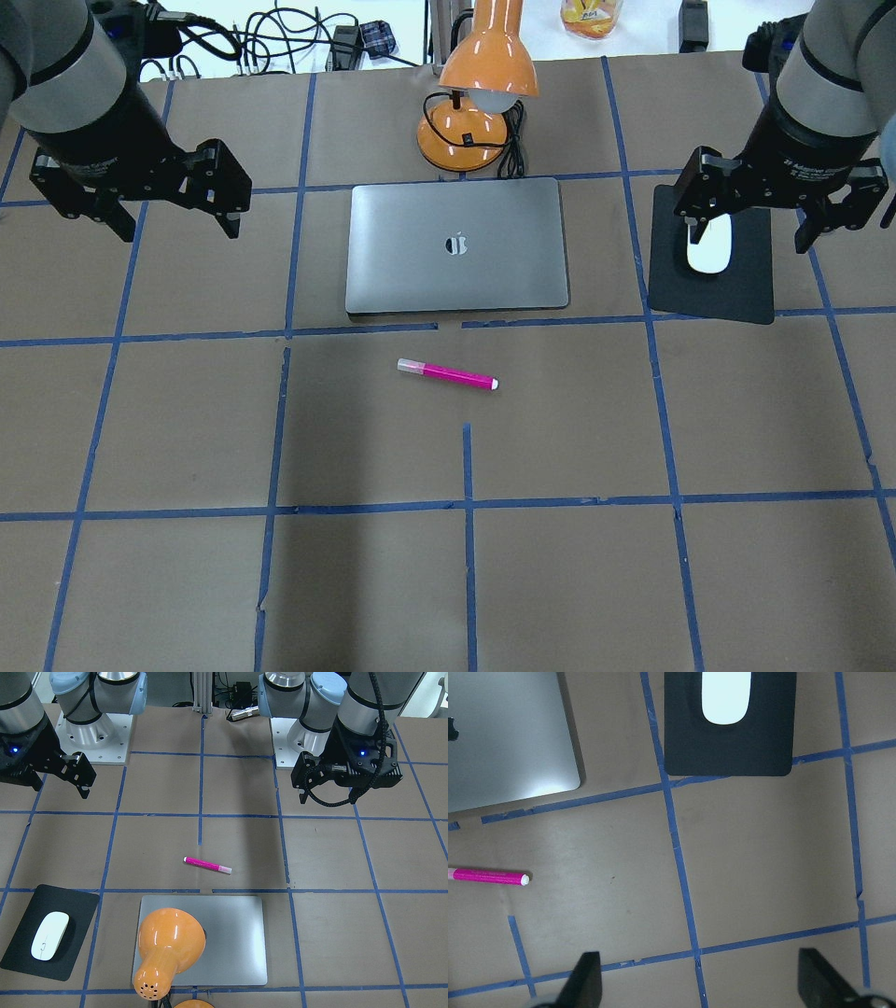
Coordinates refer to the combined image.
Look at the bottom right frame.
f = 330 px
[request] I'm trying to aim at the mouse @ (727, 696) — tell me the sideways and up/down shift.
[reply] Adjust 5.3 cm to the right and 20.4 cm up.
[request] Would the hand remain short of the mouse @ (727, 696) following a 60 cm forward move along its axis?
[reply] No
